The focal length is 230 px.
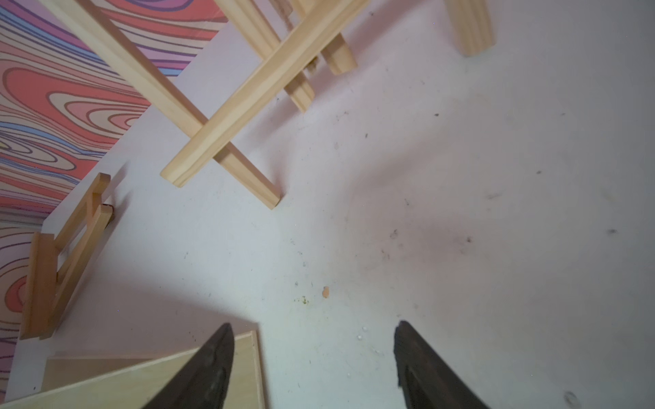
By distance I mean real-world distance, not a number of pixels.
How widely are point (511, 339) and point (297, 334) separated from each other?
13.4 cm

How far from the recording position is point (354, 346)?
0.16 m

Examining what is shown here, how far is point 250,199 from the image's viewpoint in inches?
9.42

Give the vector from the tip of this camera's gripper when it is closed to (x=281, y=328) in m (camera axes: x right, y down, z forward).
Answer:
(-0.029, 0.044, 0.092)

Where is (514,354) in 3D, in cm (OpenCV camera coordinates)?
(10.1, 7.1, 11.6)

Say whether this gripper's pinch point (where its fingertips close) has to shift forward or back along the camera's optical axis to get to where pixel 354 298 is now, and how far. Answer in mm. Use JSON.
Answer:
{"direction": "forward", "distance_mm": 68}

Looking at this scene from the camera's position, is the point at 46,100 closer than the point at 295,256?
No

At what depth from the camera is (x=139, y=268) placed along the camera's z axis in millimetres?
321

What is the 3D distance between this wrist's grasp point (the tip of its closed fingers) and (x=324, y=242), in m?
0.09

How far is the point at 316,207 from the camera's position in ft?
0.65

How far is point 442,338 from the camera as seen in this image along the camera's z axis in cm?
13.3

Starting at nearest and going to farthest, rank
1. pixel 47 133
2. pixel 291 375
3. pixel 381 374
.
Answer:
pixel 381 374
pixel 291 375
pixel 47 133

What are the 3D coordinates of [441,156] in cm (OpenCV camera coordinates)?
(8.5, -3.0, 15.4)

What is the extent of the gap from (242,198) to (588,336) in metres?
0.26

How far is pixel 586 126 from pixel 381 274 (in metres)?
0.13

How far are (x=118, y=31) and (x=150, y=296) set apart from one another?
27.7 cm

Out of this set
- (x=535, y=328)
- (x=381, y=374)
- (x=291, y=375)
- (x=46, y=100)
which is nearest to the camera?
(x=535, y=328)

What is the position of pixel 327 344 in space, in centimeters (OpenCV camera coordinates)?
(0.8, 9.4, 16.5)

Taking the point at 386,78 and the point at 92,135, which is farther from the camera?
the point at 92,135

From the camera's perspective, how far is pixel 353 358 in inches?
6.08

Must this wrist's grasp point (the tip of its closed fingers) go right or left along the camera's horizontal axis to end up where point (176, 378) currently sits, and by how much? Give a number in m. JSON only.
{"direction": "left", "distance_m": 0.041}

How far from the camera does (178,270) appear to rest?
0.902ft

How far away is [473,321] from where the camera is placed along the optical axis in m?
0.13

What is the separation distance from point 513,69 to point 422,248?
0.12 meters

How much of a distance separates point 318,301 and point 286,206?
8.2 cm

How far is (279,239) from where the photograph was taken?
0.21 m

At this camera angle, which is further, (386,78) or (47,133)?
(47,133)
